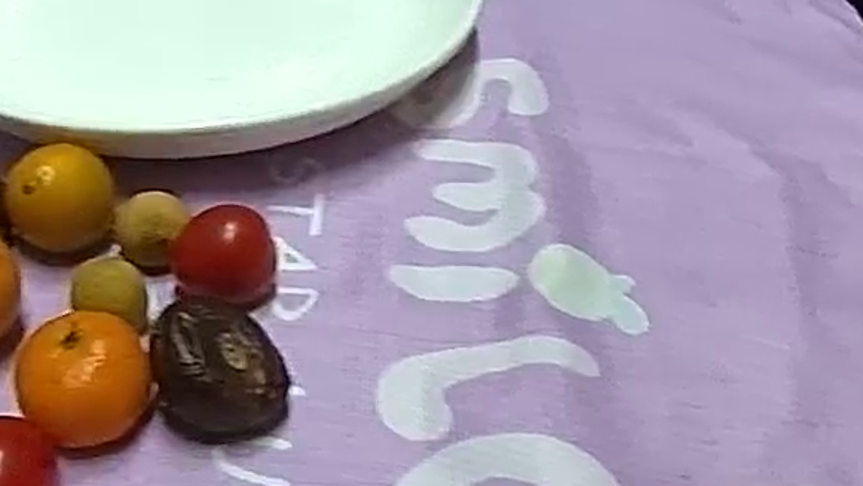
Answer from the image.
After trading the spots of the dark brown fruit at (x=219, y=369) and the red tomato at (x=3, y=462), which way would the dark brown fruit at (x=219, y=369) have moved in the picture, left or right?
A. left B. right
Answer: A
If the camera were pointing due north, would the red tomato at (x=3, y=462) be west or east of the dark brown fruit at (x=219, y=369)?
A. east B. west
Answer: B
